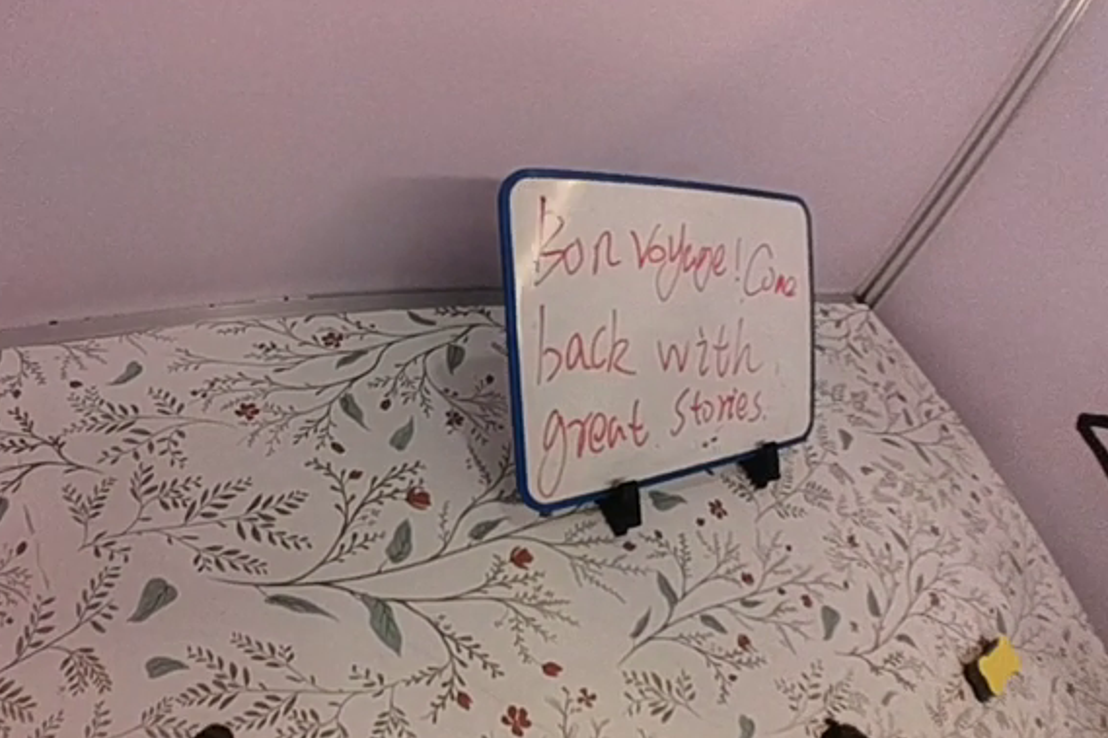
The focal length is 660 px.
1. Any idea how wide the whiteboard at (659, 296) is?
It's about 206 mm across.
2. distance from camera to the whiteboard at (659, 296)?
437 mm, roughly.
